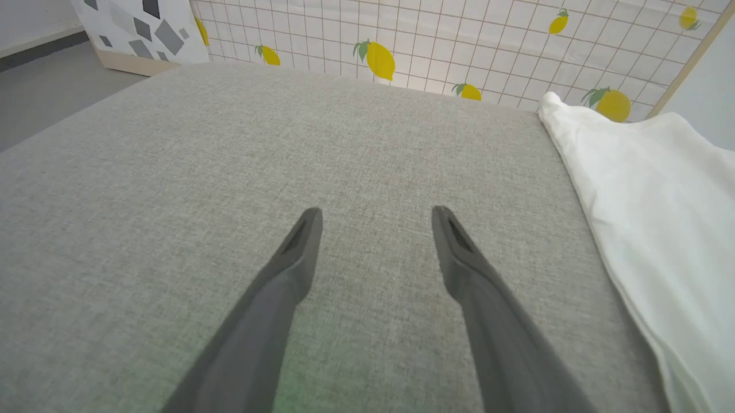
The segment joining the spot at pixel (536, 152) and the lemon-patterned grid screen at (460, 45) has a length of 59.6 centimetres.
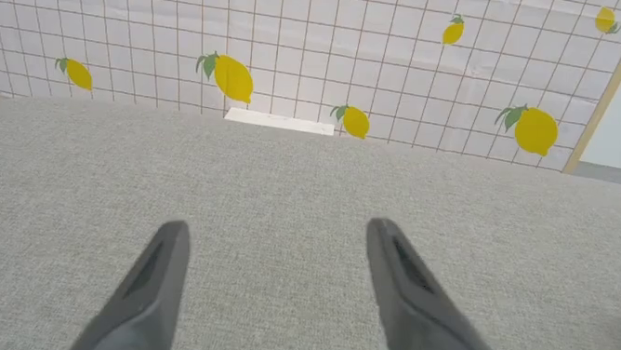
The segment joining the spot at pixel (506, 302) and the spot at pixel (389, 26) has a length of 68.5 centimetres.
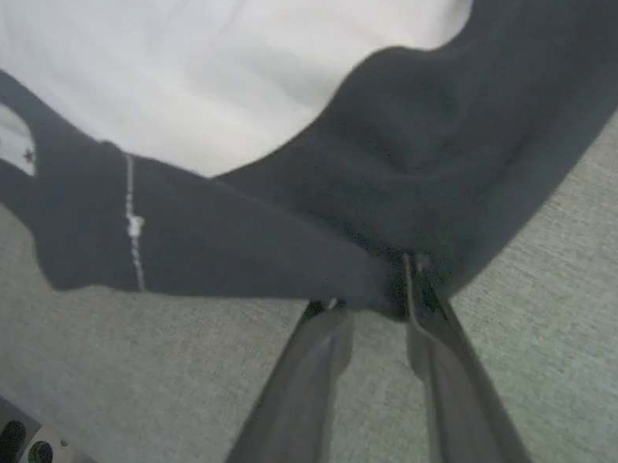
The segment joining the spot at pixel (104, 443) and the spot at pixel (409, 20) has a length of 15.2 centimetres.
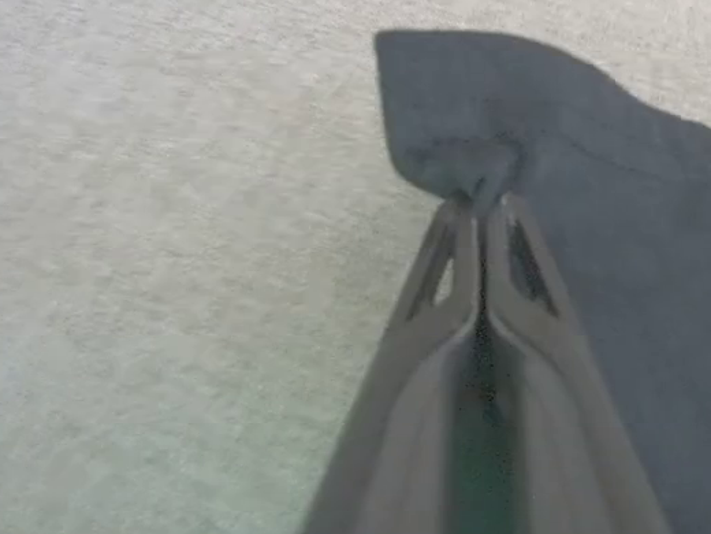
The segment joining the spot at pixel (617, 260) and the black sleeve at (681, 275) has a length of 1.7 centimetres.
